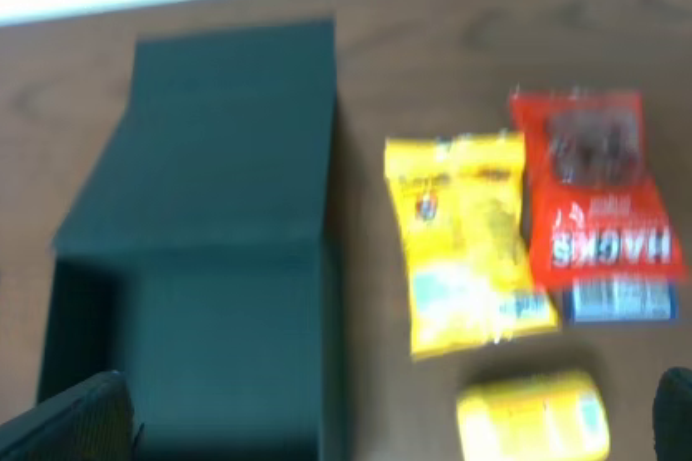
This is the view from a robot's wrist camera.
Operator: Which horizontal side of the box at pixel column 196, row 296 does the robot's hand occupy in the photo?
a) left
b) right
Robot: b) right
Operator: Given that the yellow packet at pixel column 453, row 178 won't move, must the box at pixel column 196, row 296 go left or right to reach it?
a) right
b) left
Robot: a) right
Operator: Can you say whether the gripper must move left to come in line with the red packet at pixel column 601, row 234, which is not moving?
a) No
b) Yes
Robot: a) No
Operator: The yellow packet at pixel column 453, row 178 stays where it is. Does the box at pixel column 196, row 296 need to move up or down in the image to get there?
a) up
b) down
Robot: a) up
